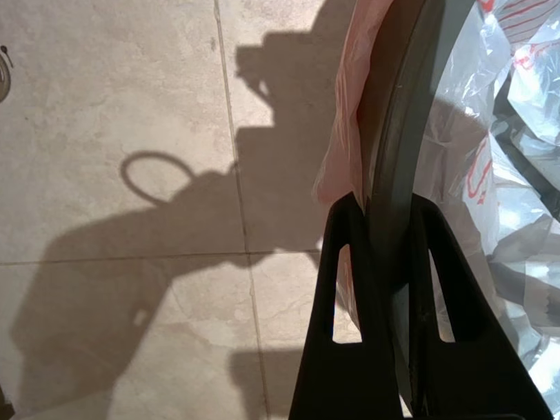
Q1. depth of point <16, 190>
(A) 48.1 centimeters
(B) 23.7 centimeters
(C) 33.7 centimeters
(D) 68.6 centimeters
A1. A

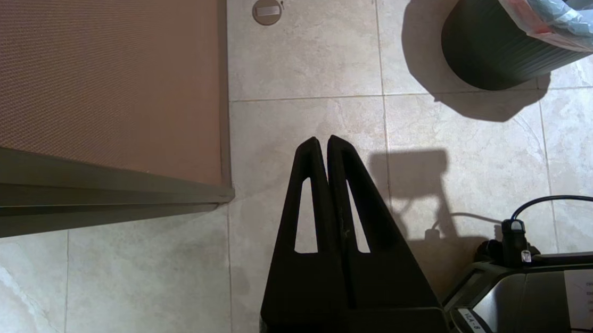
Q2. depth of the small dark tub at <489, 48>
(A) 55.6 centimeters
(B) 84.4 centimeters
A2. A

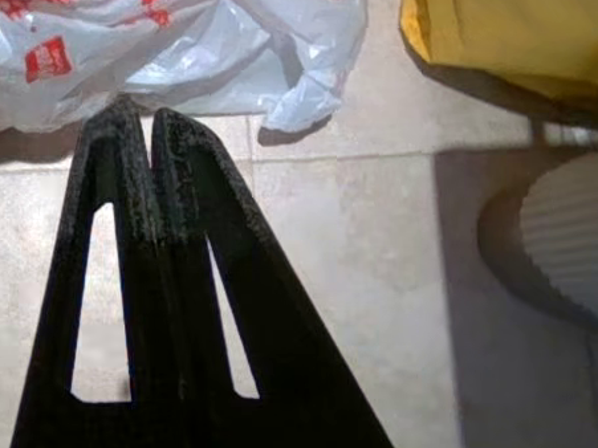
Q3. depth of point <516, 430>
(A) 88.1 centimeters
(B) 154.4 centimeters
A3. A

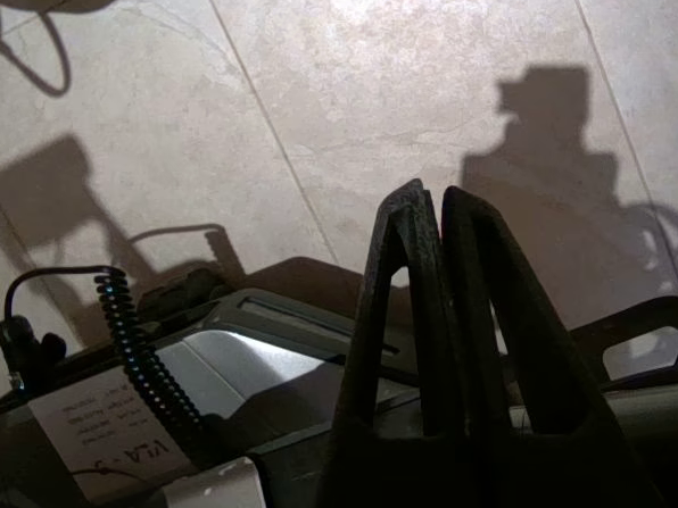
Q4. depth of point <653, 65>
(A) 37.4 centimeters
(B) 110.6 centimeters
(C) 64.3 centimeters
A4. C

